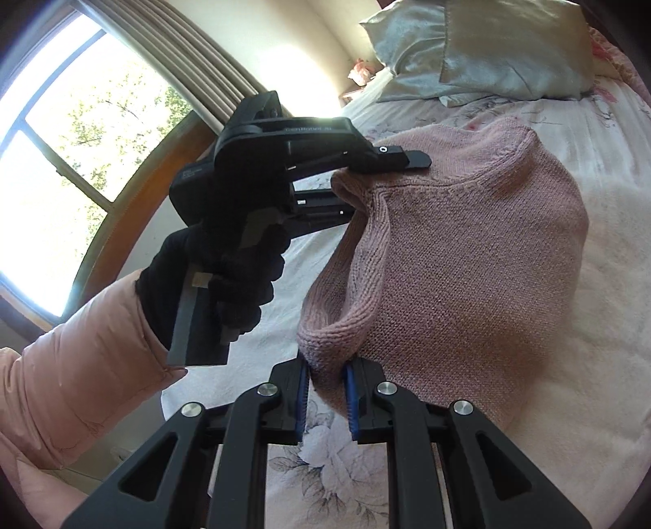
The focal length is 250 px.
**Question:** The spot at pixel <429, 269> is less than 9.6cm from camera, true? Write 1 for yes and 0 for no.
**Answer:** 0

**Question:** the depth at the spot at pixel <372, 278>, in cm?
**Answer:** 11.5cm.

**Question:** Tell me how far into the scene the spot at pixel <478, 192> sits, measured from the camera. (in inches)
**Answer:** 5.2in.

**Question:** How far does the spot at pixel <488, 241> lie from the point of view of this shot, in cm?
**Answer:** 12.2cm.

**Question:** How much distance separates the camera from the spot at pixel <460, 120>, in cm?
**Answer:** 40.7cm.

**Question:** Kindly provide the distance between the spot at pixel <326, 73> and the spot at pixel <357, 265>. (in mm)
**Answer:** 1801mm.

